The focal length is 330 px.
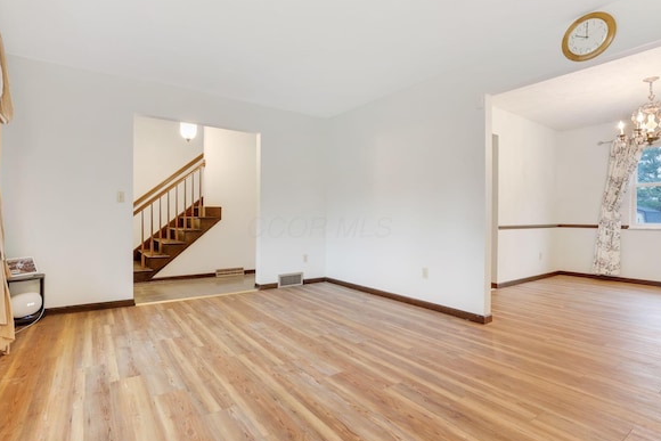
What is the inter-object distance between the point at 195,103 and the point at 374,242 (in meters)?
2.82

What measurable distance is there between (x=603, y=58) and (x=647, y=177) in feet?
13.4

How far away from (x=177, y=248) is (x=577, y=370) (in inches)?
202

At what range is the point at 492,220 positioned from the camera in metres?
4.80

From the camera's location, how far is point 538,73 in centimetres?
286

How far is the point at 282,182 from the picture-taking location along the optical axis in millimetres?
4761

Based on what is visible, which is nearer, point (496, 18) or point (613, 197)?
point (496, 18)

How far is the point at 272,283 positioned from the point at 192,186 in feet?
8.48

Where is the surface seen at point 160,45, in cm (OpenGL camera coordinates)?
(-150, 154, -291)

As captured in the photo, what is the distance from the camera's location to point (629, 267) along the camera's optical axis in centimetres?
540

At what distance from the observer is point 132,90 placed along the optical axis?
3608 mm

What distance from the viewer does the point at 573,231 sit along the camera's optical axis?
5.99 meters

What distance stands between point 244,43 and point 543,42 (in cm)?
248

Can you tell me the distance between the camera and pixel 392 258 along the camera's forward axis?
416 centimetres

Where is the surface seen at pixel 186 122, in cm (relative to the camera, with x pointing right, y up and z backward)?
(-174, 118, -397)

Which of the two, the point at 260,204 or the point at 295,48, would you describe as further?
the point at 260,204

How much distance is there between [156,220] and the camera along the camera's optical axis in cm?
581

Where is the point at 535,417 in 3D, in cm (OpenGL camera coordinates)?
(101, -98, -168)

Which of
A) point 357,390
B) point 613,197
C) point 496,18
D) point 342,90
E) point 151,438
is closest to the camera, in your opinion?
point 151,438

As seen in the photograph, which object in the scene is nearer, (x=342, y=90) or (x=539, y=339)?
(x=539, y=339)

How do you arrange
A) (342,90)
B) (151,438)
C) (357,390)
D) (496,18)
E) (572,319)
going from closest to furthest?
(151,438) < (357,390) < (496,18) < (572,319) < (342,90)

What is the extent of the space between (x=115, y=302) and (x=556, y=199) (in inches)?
275

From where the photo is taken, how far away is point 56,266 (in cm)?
321
